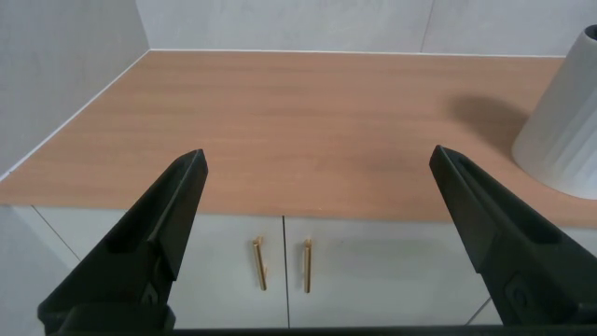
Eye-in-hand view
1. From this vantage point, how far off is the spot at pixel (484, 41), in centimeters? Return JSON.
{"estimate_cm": 82.3}
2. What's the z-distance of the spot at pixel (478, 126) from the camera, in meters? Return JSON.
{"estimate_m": 0.577}
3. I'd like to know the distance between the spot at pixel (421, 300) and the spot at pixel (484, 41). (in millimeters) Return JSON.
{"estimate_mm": 701}
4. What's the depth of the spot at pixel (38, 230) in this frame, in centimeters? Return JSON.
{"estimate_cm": 48.9}
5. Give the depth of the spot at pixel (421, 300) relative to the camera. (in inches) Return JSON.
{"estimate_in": 24.2}
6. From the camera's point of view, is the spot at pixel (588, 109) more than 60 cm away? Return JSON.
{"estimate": false}
